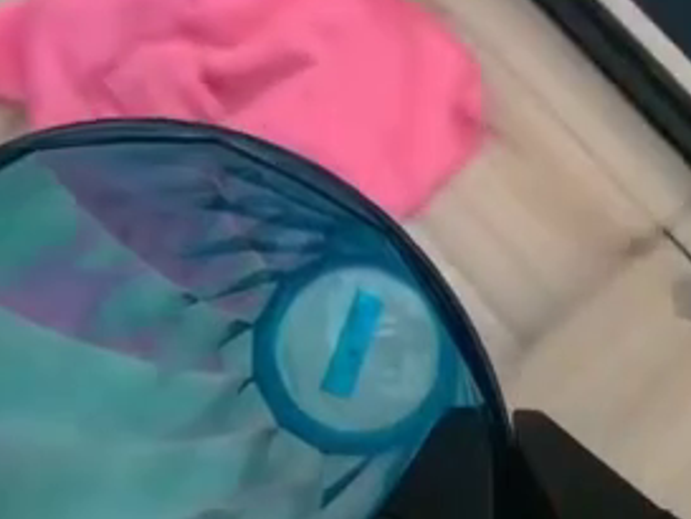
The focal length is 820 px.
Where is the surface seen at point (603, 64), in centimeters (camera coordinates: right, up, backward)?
(13.9, 10.5, -43.9)

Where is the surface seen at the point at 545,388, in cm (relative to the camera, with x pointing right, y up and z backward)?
(9.4, -6.0, -37.7)

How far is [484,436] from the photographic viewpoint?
9.4 cm

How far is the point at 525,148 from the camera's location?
441 mm

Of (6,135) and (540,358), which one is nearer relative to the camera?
(540,358)

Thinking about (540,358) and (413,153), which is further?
(413,153)

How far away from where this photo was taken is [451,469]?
0.277 feet

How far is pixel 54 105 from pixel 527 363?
279 millimetres

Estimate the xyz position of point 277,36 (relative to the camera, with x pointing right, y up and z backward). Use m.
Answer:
(-0.035, 0.117, -0.448)

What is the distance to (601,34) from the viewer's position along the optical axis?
434 millimetres

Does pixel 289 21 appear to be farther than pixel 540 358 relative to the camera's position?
Yes

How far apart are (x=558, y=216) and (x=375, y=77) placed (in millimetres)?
122

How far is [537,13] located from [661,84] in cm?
8.0

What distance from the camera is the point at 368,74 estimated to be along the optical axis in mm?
447

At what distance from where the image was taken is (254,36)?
453 mm

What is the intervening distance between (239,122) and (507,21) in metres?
0.157

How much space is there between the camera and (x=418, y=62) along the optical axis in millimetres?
443

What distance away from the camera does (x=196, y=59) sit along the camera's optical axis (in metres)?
0.453

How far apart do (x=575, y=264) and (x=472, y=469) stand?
1.183 ft

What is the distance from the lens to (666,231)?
385 millimetres
